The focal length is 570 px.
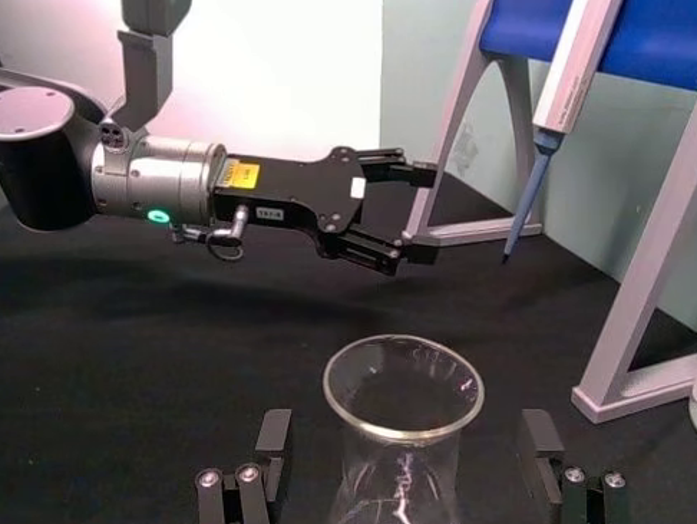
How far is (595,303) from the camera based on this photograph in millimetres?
494

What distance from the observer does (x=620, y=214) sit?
524 mm

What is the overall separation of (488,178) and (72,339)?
53.6 centimetres

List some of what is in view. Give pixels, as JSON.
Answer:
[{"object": "flask", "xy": [399, 396]}]

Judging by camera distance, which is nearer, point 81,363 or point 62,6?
point 81,363

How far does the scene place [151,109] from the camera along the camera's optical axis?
33.2 centimetres

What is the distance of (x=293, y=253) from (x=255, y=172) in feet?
0.706

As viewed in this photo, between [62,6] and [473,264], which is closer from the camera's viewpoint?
[473,264]

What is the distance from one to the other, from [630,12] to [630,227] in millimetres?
222

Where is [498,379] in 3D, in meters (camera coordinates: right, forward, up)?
(0.107, 0.398, -0.084)

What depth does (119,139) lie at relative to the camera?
353mm

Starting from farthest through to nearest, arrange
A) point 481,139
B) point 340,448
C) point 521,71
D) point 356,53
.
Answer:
1. point 356,53
2. point 481,139
3. point 521,71
4. point 340,448

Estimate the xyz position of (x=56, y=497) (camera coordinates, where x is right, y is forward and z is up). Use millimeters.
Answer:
(-155, 311, -125)

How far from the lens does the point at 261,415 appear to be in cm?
36.6

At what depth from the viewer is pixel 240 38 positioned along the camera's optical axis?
100.3cm

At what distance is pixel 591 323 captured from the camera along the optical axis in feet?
1.520

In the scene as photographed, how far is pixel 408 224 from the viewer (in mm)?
604

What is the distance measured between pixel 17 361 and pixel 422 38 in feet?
2.379
